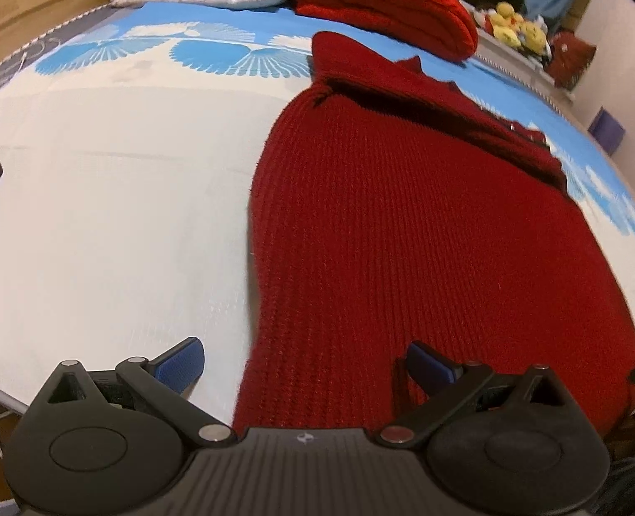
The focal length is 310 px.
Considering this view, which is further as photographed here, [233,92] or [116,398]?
[233,92]

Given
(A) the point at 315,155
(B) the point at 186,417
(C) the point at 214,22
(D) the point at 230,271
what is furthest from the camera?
(C) the point at 214,22

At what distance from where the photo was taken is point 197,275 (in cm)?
17.6

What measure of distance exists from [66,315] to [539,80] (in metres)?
1.971

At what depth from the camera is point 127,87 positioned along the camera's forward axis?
281mm

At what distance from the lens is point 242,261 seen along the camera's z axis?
0.190 meters

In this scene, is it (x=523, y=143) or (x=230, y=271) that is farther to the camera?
(x=523, y=143)

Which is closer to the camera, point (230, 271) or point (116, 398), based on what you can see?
point (116, 398)

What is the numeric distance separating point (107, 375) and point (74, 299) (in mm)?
101

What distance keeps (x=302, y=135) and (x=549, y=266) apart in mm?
262

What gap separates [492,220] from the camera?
255 millimetres

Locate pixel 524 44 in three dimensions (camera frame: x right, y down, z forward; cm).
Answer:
(110.6, -114.2, 106.9)

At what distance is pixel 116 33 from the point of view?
0.402 metres

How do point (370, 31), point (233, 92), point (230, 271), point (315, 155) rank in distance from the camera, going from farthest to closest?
point (370, 31) → point (233, 92) → point (315, 155) → point (230, 271)

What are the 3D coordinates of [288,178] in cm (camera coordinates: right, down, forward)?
(-1.9, -5.3, 20.0)

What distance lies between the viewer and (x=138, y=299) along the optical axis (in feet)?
0.516

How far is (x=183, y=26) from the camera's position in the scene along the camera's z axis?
0.455 m

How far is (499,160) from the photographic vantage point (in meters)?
0.342

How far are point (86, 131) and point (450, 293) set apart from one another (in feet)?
1.149

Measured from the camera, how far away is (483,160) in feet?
1.059

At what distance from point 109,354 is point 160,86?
12.22 inches

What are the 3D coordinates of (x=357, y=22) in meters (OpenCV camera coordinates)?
(0.120, -0.675, 0.695)

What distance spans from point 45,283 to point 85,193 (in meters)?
0.080
